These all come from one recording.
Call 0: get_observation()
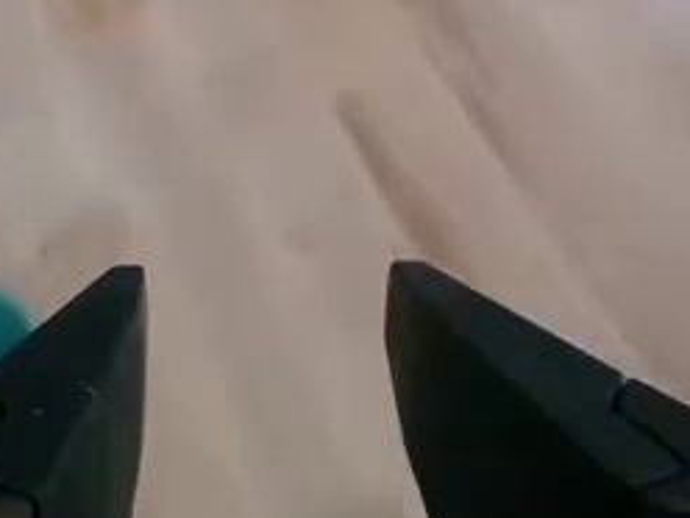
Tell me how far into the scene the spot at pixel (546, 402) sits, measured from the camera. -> ~7.7 centimetres
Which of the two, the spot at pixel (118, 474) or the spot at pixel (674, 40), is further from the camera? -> The spot at pixel (674, 40)
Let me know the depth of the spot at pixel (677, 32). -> ~35.7 centimetres
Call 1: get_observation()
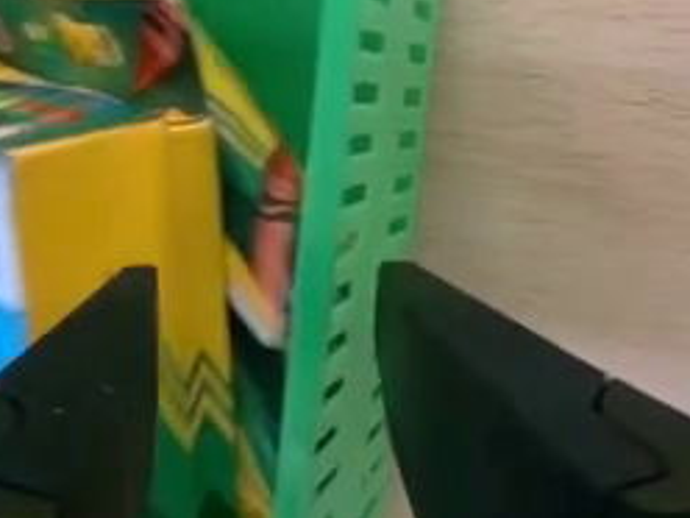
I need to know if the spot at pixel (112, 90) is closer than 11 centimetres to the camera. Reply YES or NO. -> NO
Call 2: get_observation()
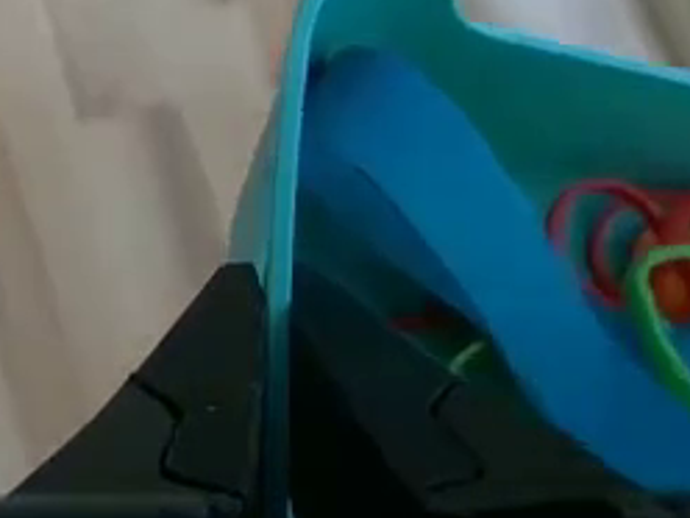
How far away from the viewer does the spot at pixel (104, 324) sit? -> ~35.1 centimetres
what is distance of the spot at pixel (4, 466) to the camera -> ~32.4 centimetres
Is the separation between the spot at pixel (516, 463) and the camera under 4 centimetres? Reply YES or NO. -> NO
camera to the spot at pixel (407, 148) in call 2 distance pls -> ~16.0 centimetres
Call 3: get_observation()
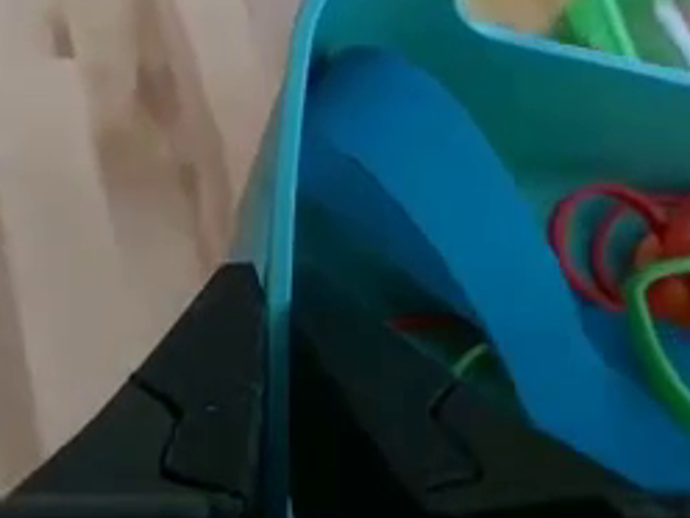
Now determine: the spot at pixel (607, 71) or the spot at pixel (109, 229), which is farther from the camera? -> The spot at pixel (109, 229)
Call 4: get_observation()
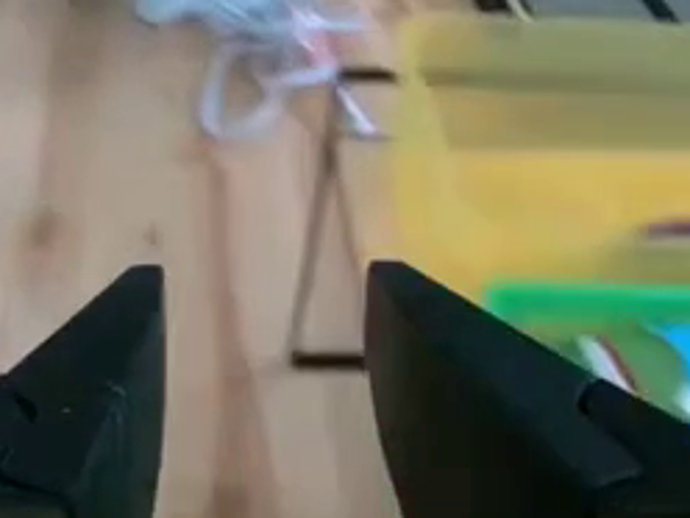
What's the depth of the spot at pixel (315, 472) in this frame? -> ~46.5 centimetres
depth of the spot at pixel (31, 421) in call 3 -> ~35.0 centimetres
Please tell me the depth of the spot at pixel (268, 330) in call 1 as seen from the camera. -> ~14.7 centimetres
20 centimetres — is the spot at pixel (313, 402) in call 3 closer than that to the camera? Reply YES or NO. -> YES
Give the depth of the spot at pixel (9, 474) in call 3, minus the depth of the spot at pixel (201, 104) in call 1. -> 19.7 centimetres
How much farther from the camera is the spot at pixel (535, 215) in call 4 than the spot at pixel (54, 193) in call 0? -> 7.1 centimetres
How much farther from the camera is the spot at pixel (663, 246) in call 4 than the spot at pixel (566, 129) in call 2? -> 10.1 centimetres
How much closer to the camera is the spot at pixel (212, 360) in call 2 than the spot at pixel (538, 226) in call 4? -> 32.0 centimetres
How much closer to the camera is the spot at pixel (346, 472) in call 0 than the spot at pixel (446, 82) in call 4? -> 9.2 centimetres
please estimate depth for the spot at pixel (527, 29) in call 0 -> ~36.0 centimetres
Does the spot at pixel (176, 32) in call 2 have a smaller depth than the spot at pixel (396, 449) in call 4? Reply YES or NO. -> NO
